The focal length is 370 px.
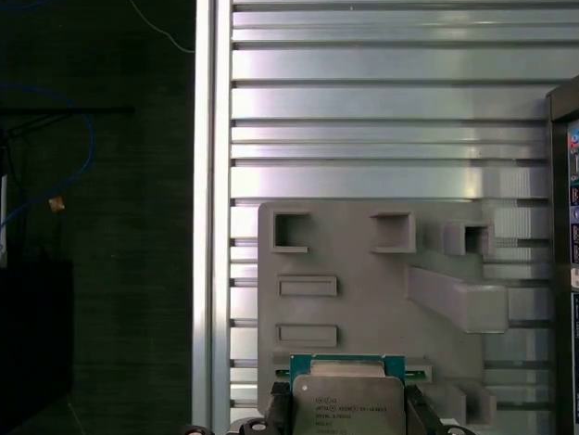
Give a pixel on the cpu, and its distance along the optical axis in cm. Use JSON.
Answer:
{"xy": [349, 402], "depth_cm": 12.6}

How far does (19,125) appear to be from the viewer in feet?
3.909

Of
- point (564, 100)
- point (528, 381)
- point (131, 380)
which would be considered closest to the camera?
point (564, 100)

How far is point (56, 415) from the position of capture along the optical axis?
118.0 cm

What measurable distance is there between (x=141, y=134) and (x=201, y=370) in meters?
1.043

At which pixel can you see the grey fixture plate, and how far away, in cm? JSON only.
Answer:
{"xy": [363, 275], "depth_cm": 35.2}

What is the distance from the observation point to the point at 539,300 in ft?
1.163

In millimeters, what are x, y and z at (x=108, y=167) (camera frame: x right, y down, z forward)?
(-601, -167, 1216)

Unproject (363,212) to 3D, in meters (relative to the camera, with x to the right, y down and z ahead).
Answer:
(0.072, -0.004, 0.356)

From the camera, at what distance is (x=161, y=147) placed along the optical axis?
47.85 inches

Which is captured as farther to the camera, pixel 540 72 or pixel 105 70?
pixel 105 70

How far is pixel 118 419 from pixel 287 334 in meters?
1.136

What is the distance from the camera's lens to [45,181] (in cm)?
121.4

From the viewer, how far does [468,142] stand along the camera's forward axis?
363 millimetres

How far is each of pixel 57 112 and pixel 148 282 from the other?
0.599 metres

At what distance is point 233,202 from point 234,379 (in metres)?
0.176

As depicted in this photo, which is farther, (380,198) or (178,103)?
(178,103)

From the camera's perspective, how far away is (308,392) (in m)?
0.128

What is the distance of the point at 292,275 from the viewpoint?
353 mm
